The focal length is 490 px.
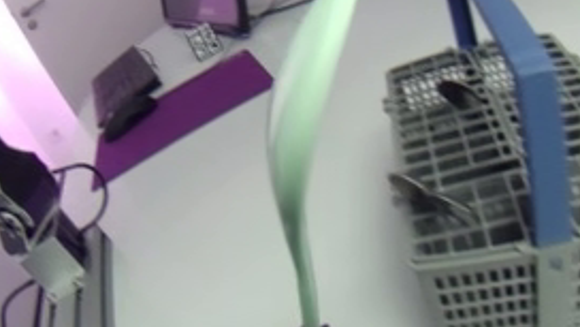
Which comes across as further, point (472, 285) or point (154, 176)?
point (154, 176)

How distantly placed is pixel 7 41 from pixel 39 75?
0.266m

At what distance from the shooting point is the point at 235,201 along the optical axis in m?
0.556

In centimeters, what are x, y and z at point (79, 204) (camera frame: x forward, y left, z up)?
(74.2, 34.5, -6.0)

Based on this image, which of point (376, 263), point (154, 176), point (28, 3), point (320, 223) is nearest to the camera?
point (376, 263)

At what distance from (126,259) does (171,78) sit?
578 millimetres

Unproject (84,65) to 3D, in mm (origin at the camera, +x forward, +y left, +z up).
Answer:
(2347, 1073, 529)

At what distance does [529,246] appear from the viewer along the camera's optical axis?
0.204 metres

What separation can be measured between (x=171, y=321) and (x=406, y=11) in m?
0.656

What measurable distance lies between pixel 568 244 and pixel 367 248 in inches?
9.13

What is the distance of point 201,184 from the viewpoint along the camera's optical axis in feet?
2.031

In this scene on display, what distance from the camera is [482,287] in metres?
0.228

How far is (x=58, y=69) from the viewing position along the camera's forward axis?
232.6 cm

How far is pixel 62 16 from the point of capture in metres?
2.198

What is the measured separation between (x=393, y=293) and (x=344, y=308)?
4.1 centimetres

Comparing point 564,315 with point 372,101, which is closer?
point 564,315

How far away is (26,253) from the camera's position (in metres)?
0.468

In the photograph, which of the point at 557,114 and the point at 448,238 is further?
the point at 448,238

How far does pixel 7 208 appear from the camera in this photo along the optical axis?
449 mm

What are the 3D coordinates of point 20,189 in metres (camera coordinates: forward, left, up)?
(0.461, 0.288, -0.021)

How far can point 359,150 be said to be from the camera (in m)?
0.539

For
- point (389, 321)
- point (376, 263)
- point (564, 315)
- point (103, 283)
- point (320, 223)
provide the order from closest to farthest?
point (564, 315) < point (389, 321) < point (376, 263) < point (320, 223) < point (103, 283)

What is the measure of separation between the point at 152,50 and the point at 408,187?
124.5cm
